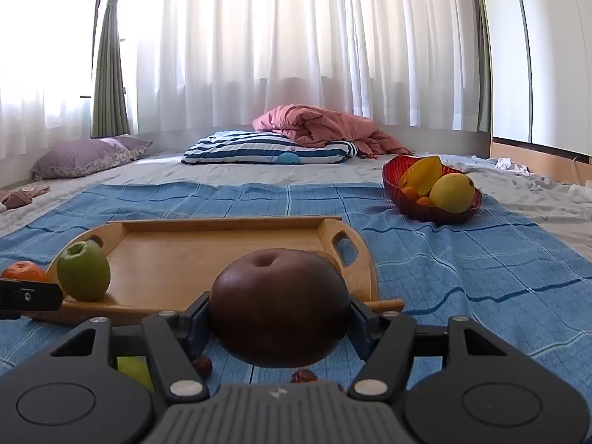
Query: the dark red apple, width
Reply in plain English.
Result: A grasp on the dark red apple requires a jaw opening of about 5.3 centimeters.
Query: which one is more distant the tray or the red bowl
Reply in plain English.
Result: Between the tray and the red bowl, the more distant from the lens is the red bowl.
